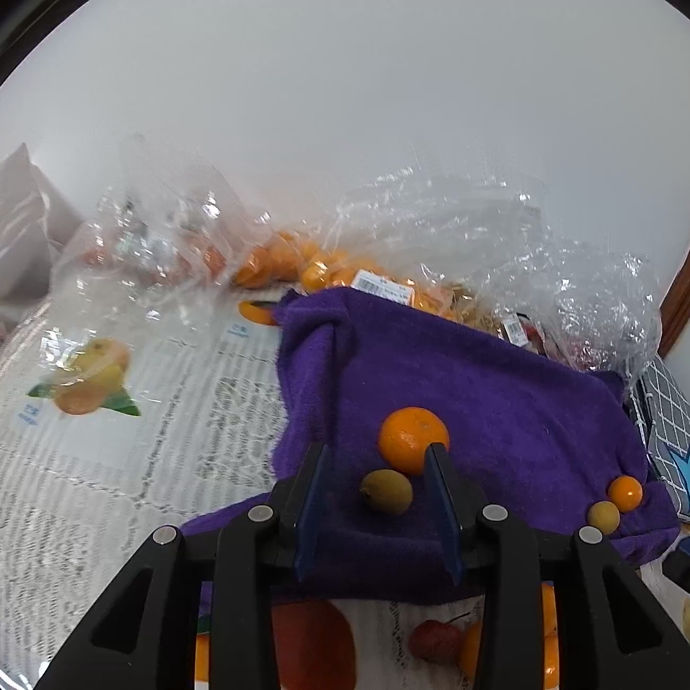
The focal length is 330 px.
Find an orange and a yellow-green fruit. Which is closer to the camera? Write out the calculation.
Orange: at (407, 432), depth: about 17.4 cm
Yellow-green fruit: at (386, 490), depth: about 15.0 cm
Comparison: 15.0 < 17.4
Answer: yellow-green fruit
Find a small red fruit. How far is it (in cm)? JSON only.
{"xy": [436, 640], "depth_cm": 10.1}
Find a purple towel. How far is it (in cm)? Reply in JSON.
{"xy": [542, 434], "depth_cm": 25.8}
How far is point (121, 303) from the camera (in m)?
0.176
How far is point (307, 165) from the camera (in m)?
0.316
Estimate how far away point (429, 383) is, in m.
0.260
